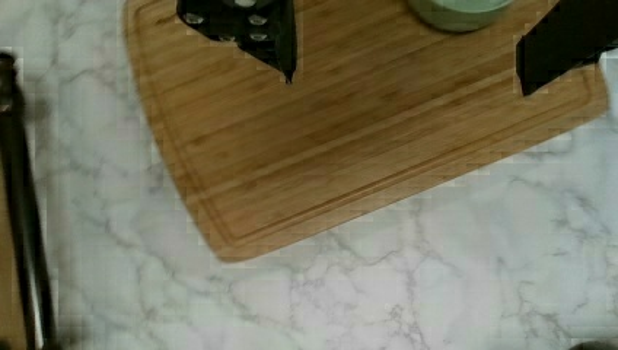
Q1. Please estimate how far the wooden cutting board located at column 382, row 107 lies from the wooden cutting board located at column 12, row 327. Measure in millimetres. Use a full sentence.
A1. Taking depth into account, the wooden cutting board located at column 382, row 107 and the wooden cutting board located at column 12, row 327 are 383 millimetres apart.

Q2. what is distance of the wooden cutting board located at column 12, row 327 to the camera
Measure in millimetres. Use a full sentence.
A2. The distance from the camera to the wooden cutting board located at column 12, row 327 comes out to 388 millimetres.

